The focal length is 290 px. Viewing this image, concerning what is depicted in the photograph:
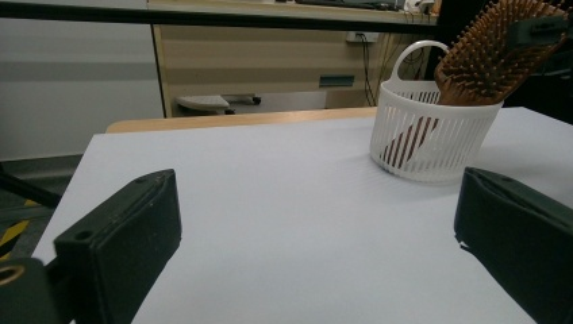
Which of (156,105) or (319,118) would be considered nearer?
(319,118)

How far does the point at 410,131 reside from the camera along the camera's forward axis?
0.312 m

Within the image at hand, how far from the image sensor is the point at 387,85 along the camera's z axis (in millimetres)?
343

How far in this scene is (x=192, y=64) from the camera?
1329 mm

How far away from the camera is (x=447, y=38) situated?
53.27 inches

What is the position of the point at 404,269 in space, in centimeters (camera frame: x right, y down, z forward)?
(9.1, 8.3, 22.7)

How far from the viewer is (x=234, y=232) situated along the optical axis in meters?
0.249

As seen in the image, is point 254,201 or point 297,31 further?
point 297,31

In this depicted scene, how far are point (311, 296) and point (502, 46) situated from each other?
0.312 metres

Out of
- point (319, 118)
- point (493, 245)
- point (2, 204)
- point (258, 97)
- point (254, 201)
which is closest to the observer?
point (493, 245)

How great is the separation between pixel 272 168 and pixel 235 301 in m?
0.172

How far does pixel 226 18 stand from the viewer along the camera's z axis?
101.1 centimetres

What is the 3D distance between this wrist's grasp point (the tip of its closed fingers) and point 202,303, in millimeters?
133

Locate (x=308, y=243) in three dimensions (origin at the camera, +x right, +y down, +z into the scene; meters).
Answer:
(0.018, 0.068, 0.243)

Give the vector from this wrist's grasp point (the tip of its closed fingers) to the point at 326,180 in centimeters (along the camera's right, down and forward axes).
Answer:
(3.4, 1.3, 21.5)

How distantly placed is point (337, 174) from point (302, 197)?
0.208 ft

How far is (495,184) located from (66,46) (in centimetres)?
143.6

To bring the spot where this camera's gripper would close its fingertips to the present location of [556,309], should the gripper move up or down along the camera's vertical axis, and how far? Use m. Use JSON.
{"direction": "down", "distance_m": 0.024}

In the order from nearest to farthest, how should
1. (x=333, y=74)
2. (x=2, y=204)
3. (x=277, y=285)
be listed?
(x=277, y=285), (x=2, y=204), (x=333, y=74)

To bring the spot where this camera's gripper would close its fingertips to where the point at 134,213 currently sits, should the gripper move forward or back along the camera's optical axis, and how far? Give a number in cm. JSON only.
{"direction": "back", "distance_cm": 4.5}

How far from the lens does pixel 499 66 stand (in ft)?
0.987

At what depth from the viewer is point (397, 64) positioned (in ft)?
1.128

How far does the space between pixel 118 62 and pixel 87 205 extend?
1150mm

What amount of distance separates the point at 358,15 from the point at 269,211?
139.9 centimetres

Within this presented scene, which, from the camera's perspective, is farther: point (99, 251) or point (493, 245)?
point (493, 245)

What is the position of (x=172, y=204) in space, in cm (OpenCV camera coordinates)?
(-3.4, 1.2, 8.6)

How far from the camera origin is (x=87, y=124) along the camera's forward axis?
4.149ft
